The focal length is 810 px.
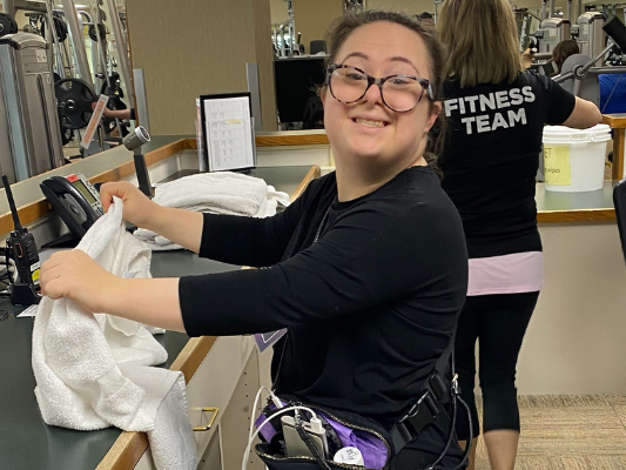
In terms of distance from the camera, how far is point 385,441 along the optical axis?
3.58ft

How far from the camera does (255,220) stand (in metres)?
1.47

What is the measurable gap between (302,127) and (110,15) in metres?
1.93

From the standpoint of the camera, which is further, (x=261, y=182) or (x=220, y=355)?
(x=261, y=182)

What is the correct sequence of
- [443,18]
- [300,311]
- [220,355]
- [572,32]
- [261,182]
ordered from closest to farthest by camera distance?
[300,311] < [220,355] < [443,18] < [261,182] < [572,32]

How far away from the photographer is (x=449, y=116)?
6.82ft

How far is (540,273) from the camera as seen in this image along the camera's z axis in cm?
219

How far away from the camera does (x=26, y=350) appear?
4.74 ft

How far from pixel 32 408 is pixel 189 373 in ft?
0.87

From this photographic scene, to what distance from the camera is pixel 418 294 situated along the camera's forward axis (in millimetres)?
1066

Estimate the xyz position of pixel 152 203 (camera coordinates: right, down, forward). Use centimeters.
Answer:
(-29, -6, 147)

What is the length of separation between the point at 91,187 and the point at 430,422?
1.31 metres

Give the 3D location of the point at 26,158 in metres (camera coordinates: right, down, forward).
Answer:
(-1.87, -0.50, 5.31)

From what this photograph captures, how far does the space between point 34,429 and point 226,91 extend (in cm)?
291

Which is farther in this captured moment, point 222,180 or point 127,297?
point 222,180

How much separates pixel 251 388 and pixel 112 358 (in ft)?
3.85

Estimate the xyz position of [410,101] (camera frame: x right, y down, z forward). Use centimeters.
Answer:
(13, -18, 112)

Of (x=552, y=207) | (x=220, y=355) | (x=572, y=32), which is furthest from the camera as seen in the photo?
(x=572, y=32)

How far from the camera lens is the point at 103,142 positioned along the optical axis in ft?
20.7

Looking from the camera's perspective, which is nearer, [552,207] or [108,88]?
[552,207]

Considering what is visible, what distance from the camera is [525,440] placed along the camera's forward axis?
2.81 meters

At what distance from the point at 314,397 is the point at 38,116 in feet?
15.1

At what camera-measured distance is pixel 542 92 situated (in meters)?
2.11
